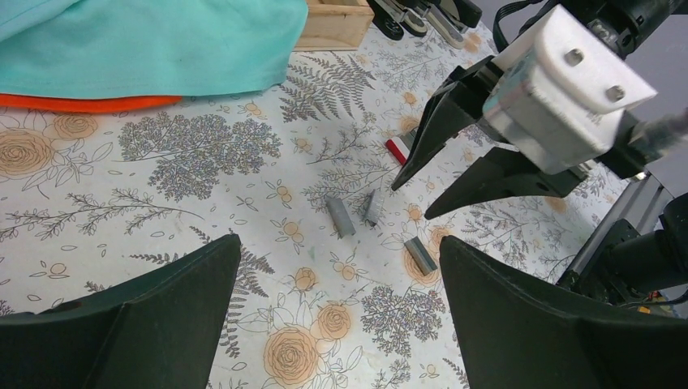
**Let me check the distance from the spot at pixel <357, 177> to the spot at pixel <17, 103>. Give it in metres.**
Around 0.271 m.

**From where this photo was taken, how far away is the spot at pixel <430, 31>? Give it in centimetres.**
56.6 cm or so.

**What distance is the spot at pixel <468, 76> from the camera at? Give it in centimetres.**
It's about 20.6 cm away.

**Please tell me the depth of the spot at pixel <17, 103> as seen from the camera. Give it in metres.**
It's roughly 0.247 m from the lens.

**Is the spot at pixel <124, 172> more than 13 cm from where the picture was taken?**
yes

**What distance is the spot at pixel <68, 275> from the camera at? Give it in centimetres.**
I'd say 21.5 cm.

